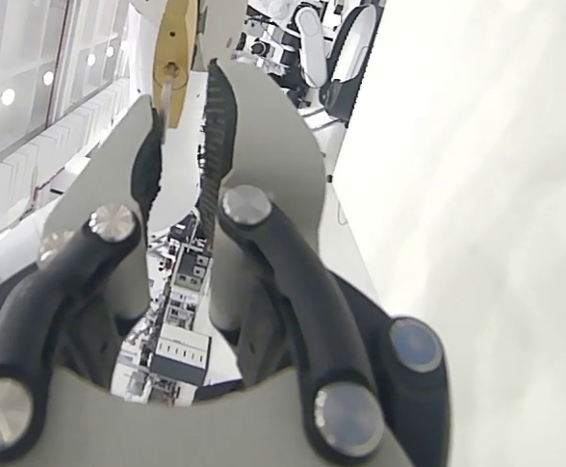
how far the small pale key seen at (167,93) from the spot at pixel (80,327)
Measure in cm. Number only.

7.5

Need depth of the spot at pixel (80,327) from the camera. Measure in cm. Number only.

7.5

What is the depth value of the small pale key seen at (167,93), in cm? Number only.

12.6

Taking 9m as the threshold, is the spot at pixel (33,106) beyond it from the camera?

nope

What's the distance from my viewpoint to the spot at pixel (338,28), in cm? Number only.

307.7

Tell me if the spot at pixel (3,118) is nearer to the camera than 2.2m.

nope

